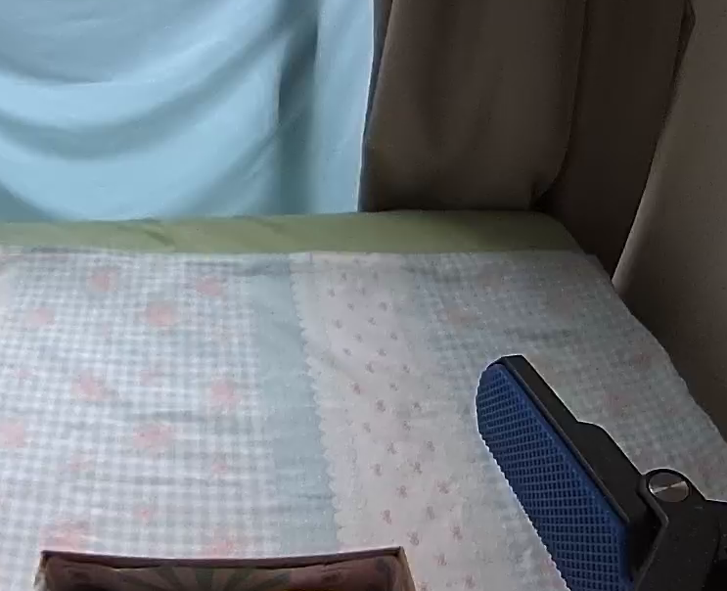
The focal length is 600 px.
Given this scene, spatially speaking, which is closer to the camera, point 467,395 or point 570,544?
point 570,544

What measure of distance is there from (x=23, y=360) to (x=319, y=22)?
793mm

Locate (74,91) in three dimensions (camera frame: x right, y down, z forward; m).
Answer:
(-0.545, -0.383, 1.008)

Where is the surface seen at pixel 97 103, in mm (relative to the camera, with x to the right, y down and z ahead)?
(-506, -365, 1036)

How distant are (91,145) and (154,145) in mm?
129

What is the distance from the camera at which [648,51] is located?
0.938 m

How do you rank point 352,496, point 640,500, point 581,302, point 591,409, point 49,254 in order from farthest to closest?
point 581,302, point 49,254, point 591,409, point 352,496, point 640,500

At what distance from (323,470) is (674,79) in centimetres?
89.8

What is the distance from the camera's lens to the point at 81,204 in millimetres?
1166

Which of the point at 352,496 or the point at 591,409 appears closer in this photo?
the point at 352,496

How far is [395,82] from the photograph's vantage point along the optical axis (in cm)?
94.9

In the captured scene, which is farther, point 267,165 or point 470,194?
point 267,165

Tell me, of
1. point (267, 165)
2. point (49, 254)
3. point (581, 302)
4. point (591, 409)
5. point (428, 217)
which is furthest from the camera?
point (267, 165)

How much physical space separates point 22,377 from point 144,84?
625 millimetres

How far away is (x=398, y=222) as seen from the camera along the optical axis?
1.066 metres

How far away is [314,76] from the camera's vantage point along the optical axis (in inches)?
44.25

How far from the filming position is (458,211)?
111.9 centimetres

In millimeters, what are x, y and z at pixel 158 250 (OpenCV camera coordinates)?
(-325, -68, 919)

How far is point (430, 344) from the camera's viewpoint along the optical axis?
2.768ft

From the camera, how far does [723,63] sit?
2.769ft

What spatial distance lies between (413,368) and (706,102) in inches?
27.00

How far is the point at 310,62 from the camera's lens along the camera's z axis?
110.2 centimetres

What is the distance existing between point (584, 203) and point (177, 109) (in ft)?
2.708
